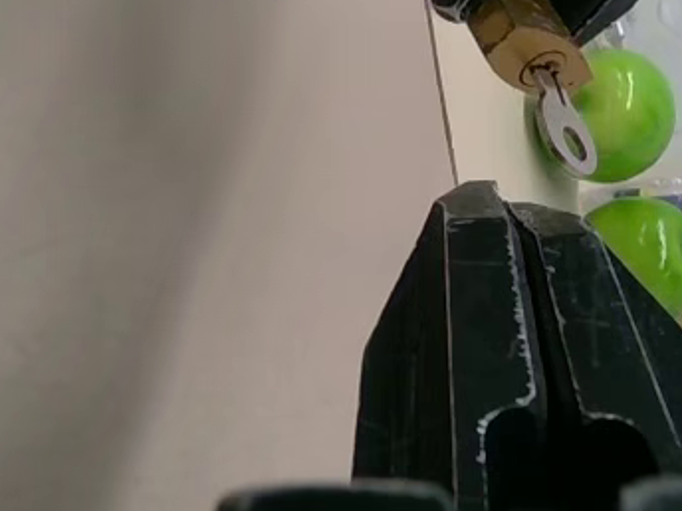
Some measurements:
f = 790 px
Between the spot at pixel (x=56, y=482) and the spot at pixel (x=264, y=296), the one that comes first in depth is the spot at pixel (x=56, y=482).
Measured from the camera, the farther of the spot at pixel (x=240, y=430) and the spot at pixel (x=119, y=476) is the spot at pixel (x=240, y=430).
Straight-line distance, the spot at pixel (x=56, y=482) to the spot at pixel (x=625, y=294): 111mm.
